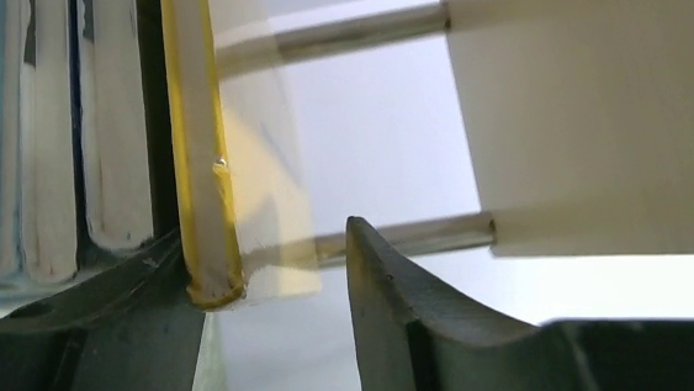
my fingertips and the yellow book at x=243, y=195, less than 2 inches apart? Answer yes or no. yes
